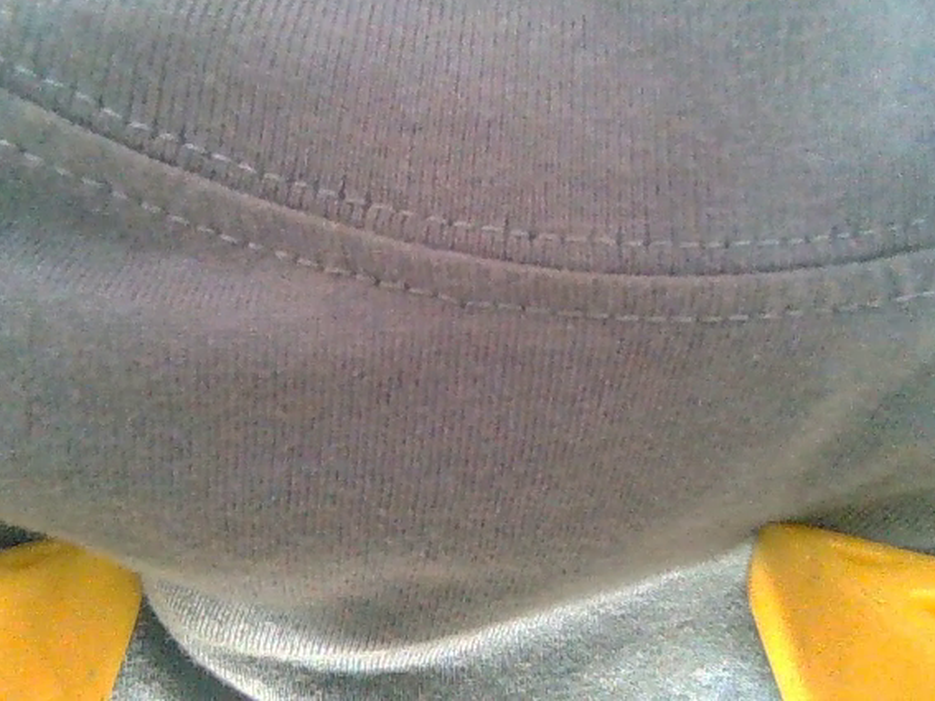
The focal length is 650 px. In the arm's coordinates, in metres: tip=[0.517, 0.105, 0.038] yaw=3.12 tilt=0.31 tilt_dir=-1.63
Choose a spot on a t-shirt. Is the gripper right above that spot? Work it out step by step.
T-shirt: at (406, 279)
Spot straight below the gripper: (446, 557)
Error right in the picture: about -0.005 m
Error up in the picture: about 0.042 m
Picture right, in the arm's axes = (cos(yaw), sin(yaw)) = (cos(3.12), sin(3.12)) = (-1.000, 0.022)
Picture up, in the arm's axes = (-sin(yaw), cos(yaw)) = (-0.022, -1.000)
Move = error right * picture right + error up * picture up = -0.005 * (-1.000, 0.022) + 0.042 * (-0.022, -1.000) = (0.004, -0.042) m
New position = tip + move = (0.517, 0.105) + (0.004, -0.042) = (0.521, 0.063) m
Distance to move = sqrt(0.004^2 + (-0.042)^2) = 0.042 m
Lined up (within 0.02 m)? 0.042 >= 0.02, so no
